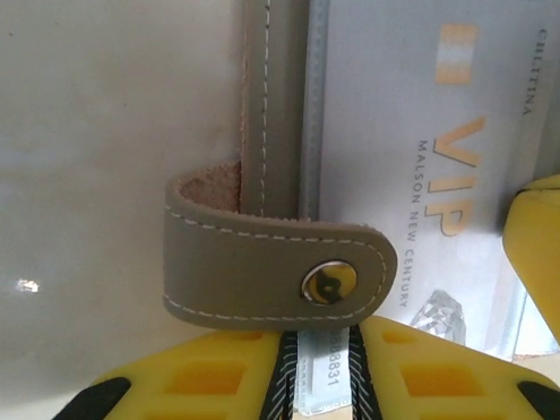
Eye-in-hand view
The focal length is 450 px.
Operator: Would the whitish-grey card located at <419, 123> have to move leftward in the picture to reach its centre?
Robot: Yes.
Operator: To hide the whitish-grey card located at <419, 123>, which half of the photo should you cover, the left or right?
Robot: Right.
